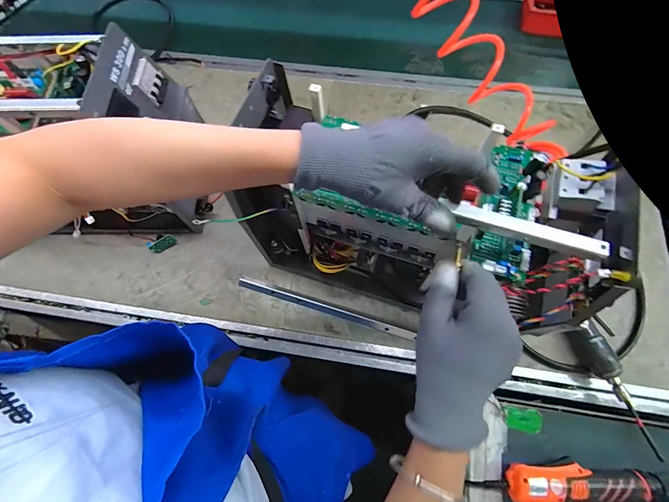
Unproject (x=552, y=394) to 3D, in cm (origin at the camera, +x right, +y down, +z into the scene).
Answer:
(36.3, 23.9, 54.8)

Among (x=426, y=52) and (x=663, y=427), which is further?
(x=426, y=52)

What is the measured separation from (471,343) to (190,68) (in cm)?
89.2

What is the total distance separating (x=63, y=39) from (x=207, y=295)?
1.415ft

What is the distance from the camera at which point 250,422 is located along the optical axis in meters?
0.278

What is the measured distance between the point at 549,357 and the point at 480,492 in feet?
0.821

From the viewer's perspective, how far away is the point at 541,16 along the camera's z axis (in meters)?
0.826

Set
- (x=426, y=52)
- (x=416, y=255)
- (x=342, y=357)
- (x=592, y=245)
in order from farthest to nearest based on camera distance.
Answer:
1. (x=426, y=52)
2. (x=342, y=357)
3. (x=416, y=255)
4. (x=592, y=245)

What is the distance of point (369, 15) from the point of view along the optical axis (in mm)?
899

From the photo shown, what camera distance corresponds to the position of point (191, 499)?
0.661 feet

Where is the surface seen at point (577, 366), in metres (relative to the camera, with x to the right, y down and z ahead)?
(0.411, 0.195, 0.556)

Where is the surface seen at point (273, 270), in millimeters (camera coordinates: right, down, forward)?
(-116, 37, 632)

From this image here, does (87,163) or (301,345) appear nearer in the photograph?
(87,163)

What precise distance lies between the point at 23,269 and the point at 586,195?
0.970 m

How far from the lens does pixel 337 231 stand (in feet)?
1.630

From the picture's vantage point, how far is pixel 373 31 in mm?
909

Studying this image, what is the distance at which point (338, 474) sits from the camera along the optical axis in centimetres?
44.9

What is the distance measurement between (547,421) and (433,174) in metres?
0.492

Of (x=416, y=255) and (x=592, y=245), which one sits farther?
(x=416, y=255)

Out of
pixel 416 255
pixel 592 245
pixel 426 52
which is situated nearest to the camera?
pixel 592 245

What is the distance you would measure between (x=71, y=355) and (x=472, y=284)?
0.290 m

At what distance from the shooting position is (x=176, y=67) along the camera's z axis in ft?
2.666

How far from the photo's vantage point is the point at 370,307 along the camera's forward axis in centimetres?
60.7
